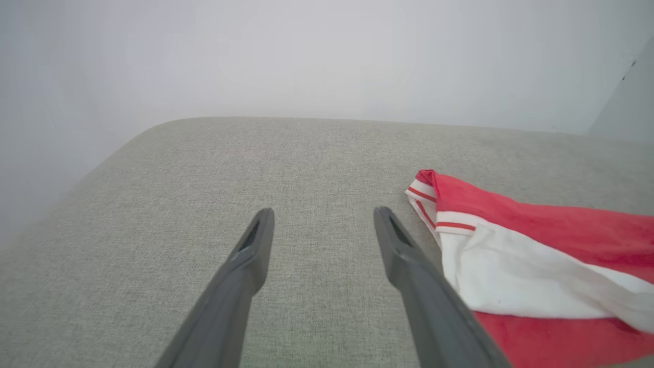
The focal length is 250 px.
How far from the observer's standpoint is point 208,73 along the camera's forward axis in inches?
22.76

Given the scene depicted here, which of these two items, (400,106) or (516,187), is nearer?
(516,187)

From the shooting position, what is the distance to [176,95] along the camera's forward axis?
608 millimetres

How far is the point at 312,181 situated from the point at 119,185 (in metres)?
0.236

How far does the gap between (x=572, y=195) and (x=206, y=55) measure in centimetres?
67.7

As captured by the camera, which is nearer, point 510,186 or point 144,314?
point 144,314

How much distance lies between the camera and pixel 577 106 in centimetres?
62.7

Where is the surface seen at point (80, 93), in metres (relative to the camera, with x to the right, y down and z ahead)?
(-0.603, -0.201, 0.595)

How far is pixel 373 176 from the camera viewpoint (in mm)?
296

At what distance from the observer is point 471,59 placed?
56.3 cm

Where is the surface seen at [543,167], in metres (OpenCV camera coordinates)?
(0.284, -0.011, 0.322)

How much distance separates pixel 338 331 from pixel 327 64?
0.535 metres

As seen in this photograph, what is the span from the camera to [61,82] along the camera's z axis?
1.892 ft

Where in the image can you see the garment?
(536,239)

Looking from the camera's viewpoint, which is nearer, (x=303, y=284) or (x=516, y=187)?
(x=303, y=284)

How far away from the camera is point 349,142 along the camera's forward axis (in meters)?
0.368

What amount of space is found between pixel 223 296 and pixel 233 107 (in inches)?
24.80

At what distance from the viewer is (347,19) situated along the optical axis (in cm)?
51.5
